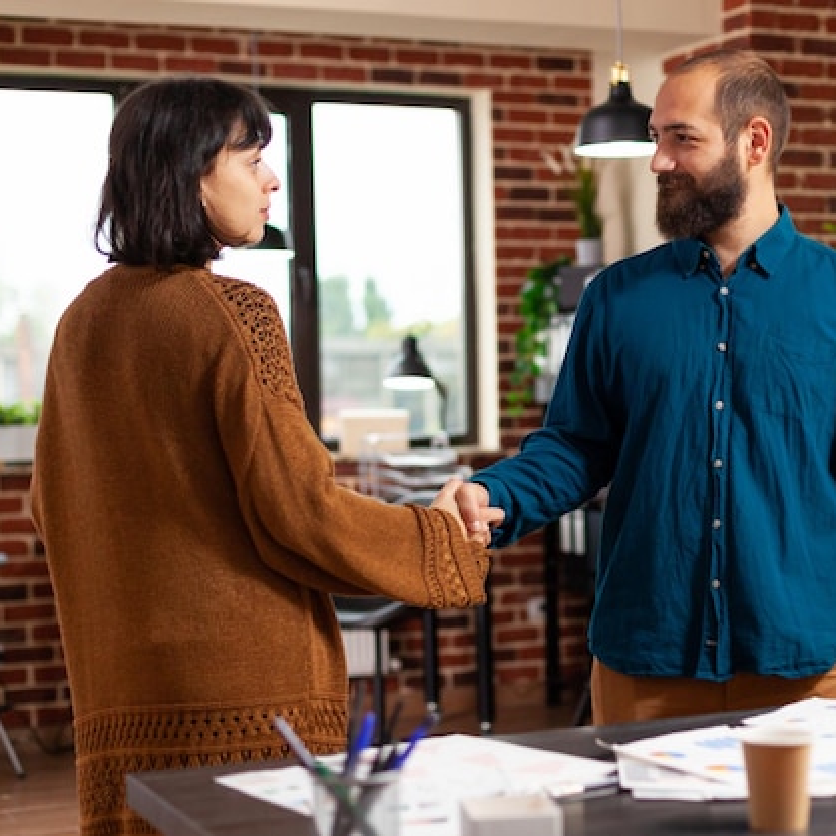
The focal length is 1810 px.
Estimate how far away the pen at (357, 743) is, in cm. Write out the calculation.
Opposite edges: (374, 714), (345, 776)
Physical span parallel to the image plane ~ 6.0 cm
Span in pixels = sqrt((374 - 345)**2 + (776 - 714)**2) = 68 px
Depth = focal length * physical span / span in pixels = 1810 * 6.0 / 68 = 159.7 cm
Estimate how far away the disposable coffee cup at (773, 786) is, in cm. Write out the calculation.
Opposite edges: (777, 725), (777, 833)
Physical span parallel to the image plane ~ 10.2 cm
Span in pixels = 833 - 725 = 108 px
Depth = focal length * physical span / span in pixels = 1810 * 10.2 / 108 = 170.9 cm
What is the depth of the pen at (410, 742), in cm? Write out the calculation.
Opposite edges: (435, 714), (390, 769)
Physical span parallel to the image plane ~ 6.2 cm
Span in pixels = sqrt((435 - 390)**2 + (769 - 714)**2) = 71 px
Depth = focal length * physical span / span in pixels = 1810 * 6.2 / 71 = 158.1 cm
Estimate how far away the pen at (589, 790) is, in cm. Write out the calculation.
Opposite edges: (554, 799), (619, 783)
Physical span parallel to the image plane ~ 7.0 cm
Span in pixels = sqrt((619 - 554)**2 + (799 - 783)**2) = 67 px
Depth = focal length * physical span / span in pixels = 1810 * 7.0 / 67 = 189.1 cm
